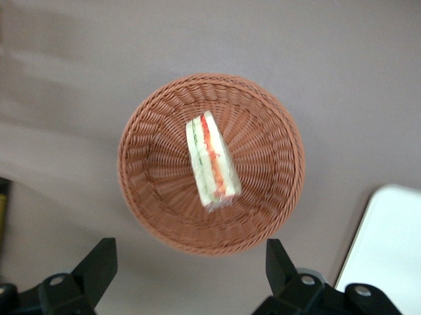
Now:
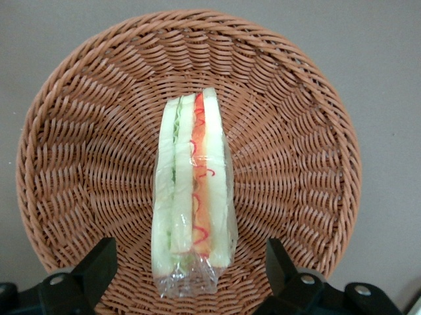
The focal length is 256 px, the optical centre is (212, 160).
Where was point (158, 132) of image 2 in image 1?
[185, 141]
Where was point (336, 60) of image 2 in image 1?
[276, 72]
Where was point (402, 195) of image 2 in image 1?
[340, 141]
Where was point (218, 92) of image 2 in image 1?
[212, 110]
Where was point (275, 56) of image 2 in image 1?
[237, 87]
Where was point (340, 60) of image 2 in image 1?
[279, 71]
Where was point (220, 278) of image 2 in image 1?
[241, 217]
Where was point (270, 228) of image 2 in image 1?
[263, 180]
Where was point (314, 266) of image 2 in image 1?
[289, 193]
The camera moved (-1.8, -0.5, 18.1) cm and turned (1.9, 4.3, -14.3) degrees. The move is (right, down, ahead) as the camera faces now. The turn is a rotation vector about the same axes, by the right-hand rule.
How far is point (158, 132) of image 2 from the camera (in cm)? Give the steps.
In image 1: (185, 141)
Lens distortion: small
Without the rotation = (185, 141) rotated by (-1.9, -4.3, 14.3) degrees = (170, 141)
Shift in x = 170 − 158 = 12 px
Pixels from centre = 170 − 212 = -42 px
Depth = (focal length × move right − pixels from centre × move ahead) ÷ shift = (256 × (-1.8) − (-42) × 18.1) ÷ 12 = (-460.8 − (-760.2)) ÷ 12 = 299.4 ÷ 12 = 24.9 cm
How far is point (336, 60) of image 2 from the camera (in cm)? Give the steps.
In image 1: (276, 72)
Lens distortion: small
Without the rotation = (276, 72) rotated by (-1.9, -4.3, 14.3) degrees = (274, 98)
Shift in x = 274 − 336 = -62 px
Pixels from centre = 274 − 212 = 62 px
Depth = (focal length × move right − pixels from centre × move ahead) ÷ shift = (256 × (-1.8) − 62 × 18.1) ÷ (-62) = (-460.8 − 1122.2) ÷ (-62) = -1583 ÷ (-62) = 25.5 cm
